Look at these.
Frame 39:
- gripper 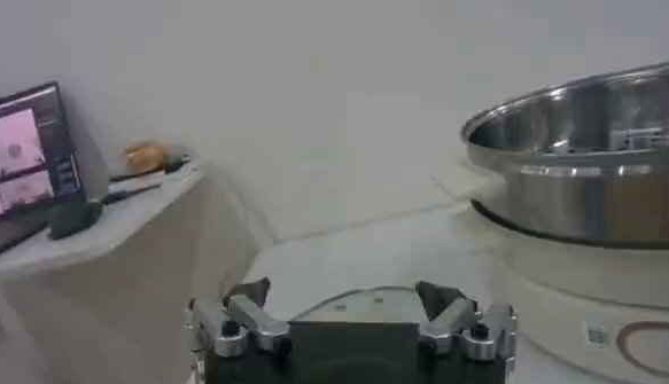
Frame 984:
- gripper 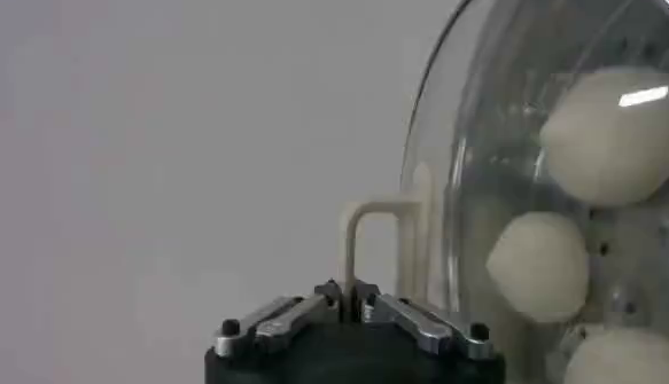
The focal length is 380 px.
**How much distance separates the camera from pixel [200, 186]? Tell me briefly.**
About 54.1cm from the camera.

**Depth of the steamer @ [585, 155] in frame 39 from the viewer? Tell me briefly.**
26.8cm from the camera.

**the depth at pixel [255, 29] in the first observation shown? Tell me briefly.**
Approximately 69.6cm.

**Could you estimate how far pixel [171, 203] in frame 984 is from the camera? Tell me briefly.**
Roughly 54.1cm from the viewpoint.

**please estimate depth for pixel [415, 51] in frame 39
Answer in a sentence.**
I'd say 68.2cm.

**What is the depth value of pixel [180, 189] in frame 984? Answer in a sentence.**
It's about 54.1cm away.

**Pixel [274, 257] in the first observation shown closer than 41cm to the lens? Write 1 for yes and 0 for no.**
0

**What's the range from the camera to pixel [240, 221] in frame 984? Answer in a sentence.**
The depth is 53.7cm.

